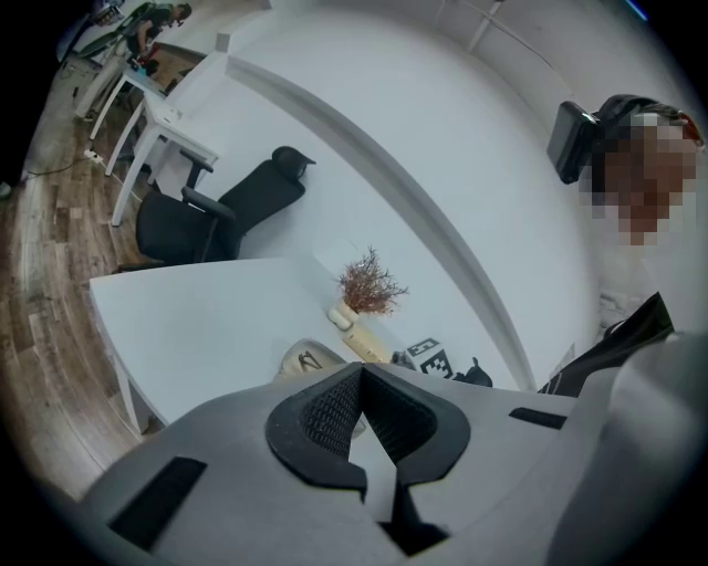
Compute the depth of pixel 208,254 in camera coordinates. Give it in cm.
about 68.6 cm
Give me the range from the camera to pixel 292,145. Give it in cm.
about 87.8 cm
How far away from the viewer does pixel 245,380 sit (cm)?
about 18.6 cm
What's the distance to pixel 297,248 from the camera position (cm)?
about 100.4 cm
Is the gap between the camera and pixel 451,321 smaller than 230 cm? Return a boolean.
true
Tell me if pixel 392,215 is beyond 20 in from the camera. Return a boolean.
true
